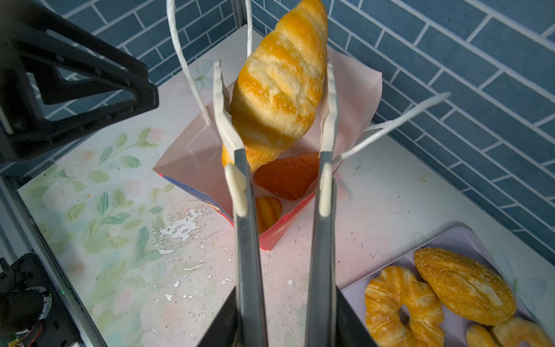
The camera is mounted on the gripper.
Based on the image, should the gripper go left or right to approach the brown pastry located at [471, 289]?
right
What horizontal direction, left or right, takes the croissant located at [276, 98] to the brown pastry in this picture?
right
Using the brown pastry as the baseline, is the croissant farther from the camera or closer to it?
closer
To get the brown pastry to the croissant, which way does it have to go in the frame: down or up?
up
